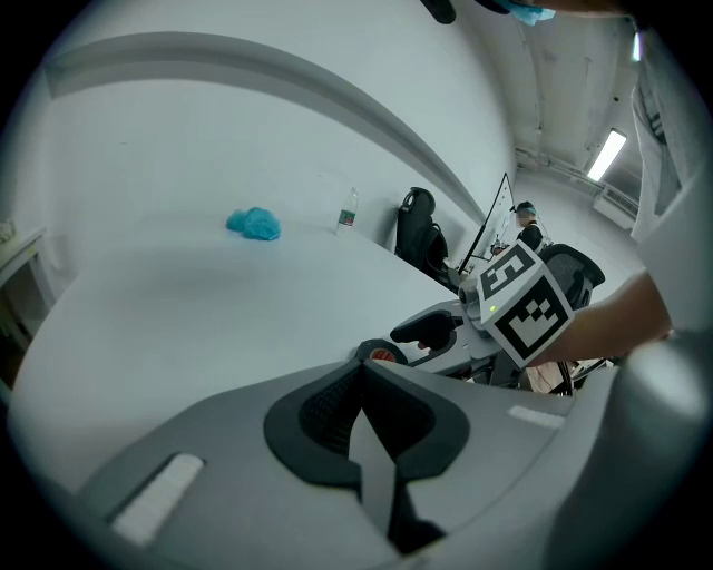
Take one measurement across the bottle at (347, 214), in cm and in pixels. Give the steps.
Physical size: about 18.9 cm
Opposite edges: (343, 231), (355, 188)
Size in the image = sqrt((355 - 343)^2 + (231 - 188)^2) = 45 px
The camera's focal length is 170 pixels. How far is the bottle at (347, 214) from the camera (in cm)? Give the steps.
Distance = focal length * physical size / size in the image = 170 * 18.9 / 45 = 71.4 cm
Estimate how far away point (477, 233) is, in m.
2.67
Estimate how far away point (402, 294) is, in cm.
42.6
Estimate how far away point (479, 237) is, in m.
1.36
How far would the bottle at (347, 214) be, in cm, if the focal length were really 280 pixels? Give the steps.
Distance = focal length * physical size / size in the image = 280 * 18.9 / 45 = 117.6 cm
